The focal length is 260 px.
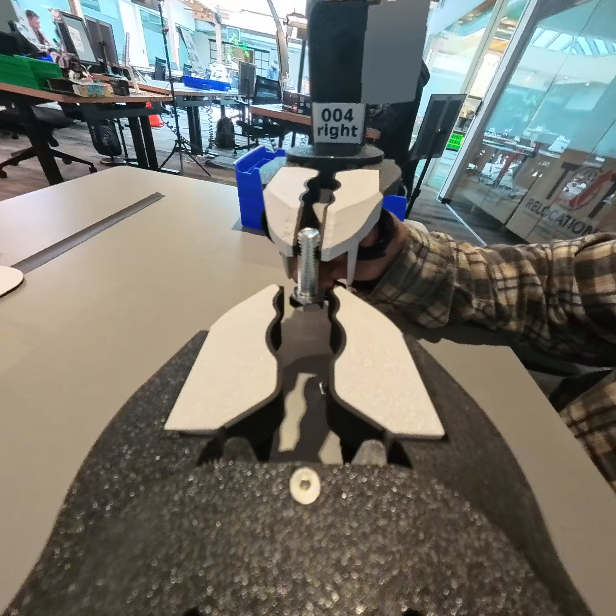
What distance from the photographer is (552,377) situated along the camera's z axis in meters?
0.375

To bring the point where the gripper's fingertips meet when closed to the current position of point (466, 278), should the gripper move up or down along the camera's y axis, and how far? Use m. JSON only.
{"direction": "up", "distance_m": 0.024}

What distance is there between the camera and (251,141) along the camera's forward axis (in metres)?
4.200

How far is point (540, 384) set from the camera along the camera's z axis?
366mm

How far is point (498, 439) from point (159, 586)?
0.238 ft

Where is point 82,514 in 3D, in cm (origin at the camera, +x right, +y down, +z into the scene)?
(-4.2, 3.8, 4.8)

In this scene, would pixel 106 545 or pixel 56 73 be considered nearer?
pixel 106 545

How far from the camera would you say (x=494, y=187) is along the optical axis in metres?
3.118

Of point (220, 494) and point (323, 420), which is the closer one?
point (220, 494)

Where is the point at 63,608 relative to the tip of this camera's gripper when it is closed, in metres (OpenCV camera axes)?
(-0.033, 0.052, -0.108)

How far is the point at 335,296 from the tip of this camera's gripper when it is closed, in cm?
3.0

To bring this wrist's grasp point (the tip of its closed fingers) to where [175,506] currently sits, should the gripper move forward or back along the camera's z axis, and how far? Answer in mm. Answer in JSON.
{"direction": "back", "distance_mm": 98}

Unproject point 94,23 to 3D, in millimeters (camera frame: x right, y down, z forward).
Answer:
(-1946, -2588, 2352)

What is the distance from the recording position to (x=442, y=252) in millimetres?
279

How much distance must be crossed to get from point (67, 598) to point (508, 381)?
1.148 ft

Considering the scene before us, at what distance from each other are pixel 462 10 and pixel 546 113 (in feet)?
9.952

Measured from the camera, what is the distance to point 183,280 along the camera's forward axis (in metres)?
0.326

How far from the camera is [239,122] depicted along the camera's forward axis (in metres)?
3.722

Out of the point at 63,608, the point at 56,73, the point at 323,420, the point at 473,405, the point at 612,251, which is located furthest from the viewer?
the point at 56,73

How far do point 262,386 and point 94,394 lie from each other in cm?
20.3

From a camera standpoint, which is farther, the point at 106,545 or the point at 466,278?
the point at 466,278

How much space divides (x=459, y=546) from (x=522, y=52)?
4.536 meters

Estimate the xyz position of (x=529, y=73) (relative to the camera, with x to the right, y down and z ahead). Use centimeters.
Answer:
(240.9, -254.5, 280.6)

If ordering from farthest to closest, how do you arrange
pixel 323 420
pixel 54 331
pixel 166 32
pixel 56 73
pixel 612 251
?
pixel 166 32, pixel 56 73, pixel 612 251, pixel 54 331, pixel 323 420

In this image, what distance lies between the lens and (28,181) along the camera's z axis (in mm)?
2170

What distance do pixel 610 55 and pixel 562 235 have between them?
1561 millimetres

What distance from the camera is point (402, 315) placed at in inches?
13.36
